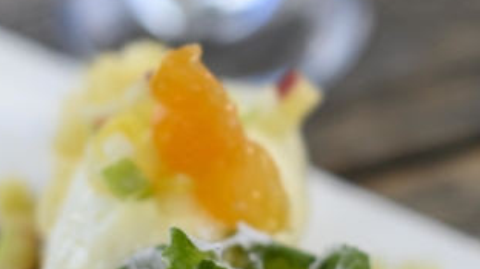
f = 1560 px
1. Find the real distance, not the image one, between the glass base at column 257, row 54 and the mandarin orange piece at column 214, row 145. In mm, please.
About 105mm, straight-line.
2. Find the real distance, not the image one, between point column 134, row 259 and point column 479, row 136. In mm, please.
About 104mm, straight-line.
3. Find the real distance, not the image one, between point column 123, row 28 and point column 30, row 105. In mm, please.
About 48mm, straight-line.
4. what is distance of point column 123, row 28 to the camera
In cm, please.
36cm.
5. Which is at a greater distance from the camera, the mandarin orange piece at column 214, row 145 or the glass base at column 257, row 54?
The farther one is the glass base.
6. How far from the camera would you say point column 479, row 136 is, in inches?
13in or so.
